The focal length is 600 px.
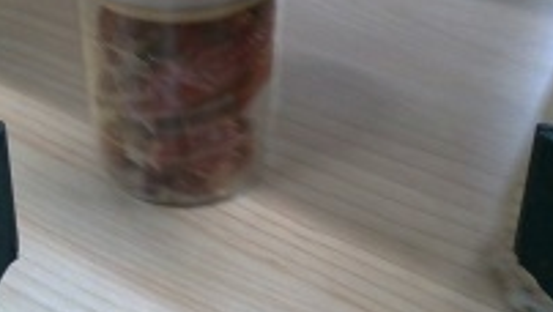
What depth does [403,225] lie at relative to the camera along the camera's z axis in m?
0.199

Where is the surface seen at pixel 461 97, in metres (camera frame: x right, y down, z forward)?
(0.076, -0.025, 0.256)

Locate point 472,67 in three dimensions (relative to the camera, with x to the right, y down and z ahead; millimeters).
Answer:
(86, -40, 274)

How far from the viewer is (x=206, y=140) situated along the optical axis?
183 mm

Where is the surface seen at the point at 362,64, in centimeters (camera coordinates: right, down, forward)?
(3.8, -4.2, 27.1)

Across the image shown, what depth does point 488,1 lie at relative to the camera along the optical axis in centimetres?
32.5

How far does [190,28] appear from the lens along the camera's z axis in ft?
0.511

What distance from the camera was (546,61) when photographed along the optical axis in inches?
11.08

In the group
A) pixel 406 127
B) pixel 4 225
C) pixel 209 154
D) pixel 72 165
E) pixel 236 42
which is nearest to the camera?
pixel 4 225

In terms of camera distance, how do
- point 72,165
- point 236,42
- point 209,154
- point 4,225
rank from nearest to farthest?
point 4,225, point 236,42, point 209,154, point 72,165

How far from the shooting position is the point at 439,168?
221mm

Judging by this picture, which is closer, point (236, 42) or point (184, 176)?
point (236, 42)

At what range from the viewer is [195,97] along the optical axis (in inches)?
6.74

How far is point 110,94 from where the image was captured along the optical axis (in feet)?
0.572

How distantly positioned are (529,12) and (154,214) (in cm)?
23.1

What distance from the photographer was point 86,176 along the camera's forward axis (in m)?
0.204

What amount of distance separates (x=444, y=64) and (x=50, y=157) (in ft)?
0.576

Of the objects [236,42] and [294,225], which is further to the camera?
[294,225]

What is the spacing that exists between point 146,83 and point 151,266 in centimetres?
5.5

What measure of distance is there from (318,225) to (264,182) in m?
0.026

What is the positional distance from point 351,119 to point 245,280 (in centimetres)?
8.9

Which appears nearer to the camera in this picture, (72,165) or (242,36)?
(242,36)

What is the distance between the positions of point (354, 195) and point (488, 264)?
0.046 metres
